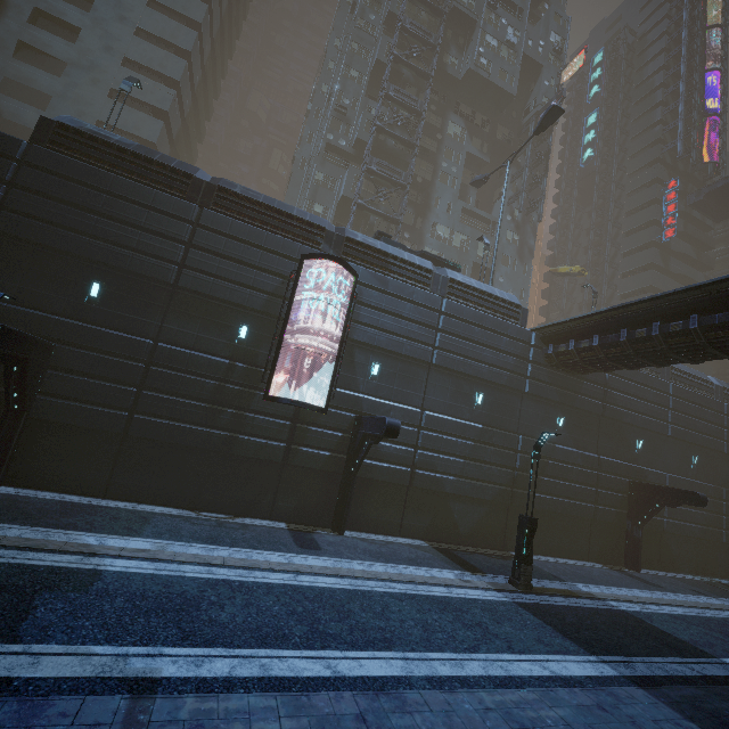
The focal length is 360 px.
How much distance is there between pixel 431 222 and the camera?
120ft

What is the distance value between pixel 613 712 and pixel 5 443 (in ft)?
57.9

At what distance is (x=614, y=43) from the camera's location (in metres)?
59.7

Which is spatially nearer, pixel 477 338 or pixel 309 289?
pixel 309 289

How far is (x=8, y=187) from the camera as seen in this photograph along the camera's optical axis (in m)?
13.2

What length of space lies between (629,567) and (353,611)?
20455 millimetres

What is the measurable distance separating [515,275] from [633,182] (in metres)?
26.6

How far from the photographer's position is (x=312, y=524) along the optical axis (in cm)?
1572

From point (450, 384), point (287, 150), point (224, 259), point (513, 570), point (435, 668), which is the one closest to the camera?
point (435, 668)

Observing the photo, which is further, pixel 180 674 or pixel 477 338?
pixel 477 338

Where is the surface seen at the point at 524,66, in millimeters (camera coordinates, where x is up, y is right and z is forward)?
(33658, 18084, 41188)

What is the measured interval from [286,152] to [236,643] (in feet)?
247

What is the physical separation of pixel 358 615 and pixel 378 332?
11603 mm

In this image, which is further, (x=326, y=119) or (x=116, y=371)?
(x=326, y=119)

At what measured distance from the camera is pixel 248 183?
6381cm

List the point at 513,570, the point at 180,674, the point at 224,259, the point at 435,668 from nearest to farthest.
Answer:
the point at 180,674, the point at 435,668, the point at 513,570, the point at 224,259

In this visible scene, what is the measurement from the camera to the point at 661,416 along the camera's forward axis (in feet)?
77.9

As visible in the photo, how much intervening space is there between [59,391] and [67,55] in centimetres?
2979

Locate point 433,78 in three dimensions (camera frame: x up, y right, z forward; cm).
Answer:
(3028, 728, 3853)

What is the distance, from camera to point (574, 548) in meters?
20.3

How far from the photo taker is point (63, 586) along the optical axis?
23.5ft

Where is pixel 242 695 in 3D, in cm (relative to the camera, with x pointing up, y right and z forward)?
(-487, -180, 536)

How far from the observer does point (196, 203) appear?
611 inches
